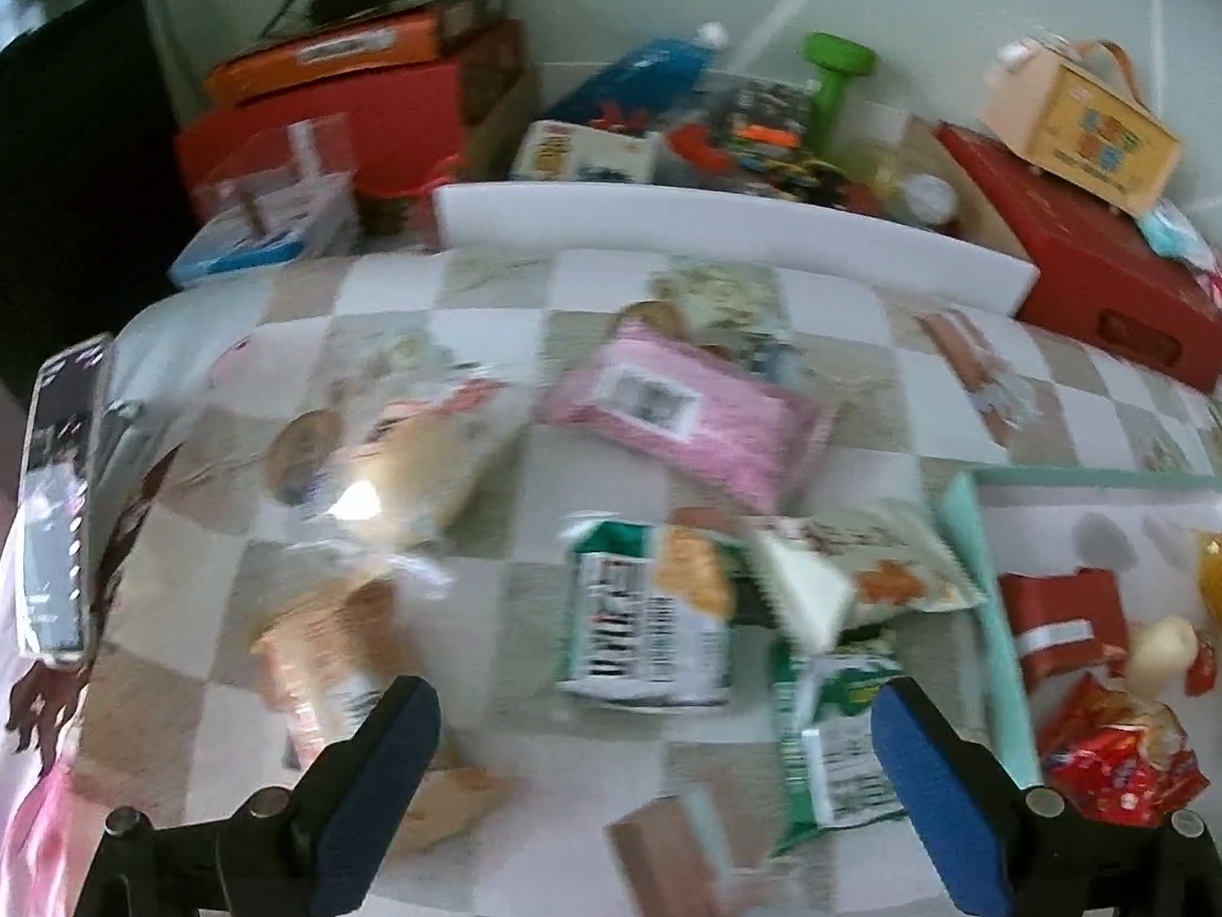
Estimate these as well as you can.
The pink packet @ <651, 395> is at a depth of 22.3 centimetres.
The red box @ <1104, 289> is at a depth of 35.9 centimetres.
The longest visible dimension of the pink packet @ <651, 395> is 10.6 centimetres.
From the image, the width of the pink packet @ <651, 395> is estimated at 4.8 centimetres.
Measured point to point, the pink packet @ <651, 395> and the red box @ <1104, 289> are 45.1 centimetres apart.
